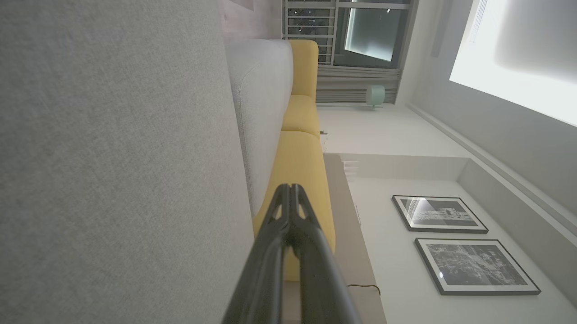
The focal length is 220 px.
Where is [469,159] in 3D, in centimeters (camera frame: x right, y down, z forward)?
(173.2, -11.3, 205.5)

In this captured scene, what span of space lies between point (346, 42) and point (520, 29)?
90.22 inches

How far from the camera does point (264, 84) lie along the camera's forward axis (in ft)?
2.679

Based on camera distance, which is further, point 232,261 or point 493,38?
point 493,38

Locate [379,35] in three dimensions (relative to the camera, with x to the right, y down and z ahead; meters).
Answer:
(1.510, -2.253, 3.565)

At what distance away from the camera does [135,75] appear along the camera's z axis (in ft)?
0.522

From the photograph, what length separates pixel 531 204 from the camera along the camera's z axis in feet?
4.896

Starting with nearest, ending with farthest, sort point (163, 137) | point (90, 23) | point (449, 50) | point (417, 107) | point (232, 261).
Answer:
point (90, 23), point (163, 137), point (232, 261), point (449, 50), point (417, 107)

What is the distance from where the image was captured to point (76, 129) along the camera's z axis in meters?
0.119

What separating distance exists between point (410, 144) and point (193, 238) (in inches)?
100.43

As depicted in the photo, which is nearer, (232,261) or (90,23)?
(90,23)

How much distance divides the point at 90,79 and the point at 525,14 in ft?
10.160

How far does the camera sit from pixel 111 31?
0.137 metres

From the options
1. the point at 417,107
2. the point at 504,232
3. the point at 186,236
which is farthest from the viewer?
the point at 417,107

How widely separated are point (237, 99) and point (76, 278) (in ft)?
1.736

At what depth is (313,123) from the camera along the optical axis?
2.016m

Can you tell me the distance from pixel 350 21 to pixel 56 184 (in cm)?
432.1

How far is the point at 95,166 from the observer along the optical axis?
0.132 m

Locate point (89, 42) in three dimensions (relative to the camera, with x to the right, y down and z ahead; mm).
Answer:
(-118, -76, 124)

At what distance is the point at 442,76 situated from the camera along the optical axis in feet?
9.591

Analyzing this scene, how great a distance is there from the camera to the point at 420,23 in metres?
3.108

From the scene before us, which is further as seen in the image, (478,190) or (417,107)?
(417,107)

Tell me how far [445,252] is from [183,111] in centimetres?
180.6
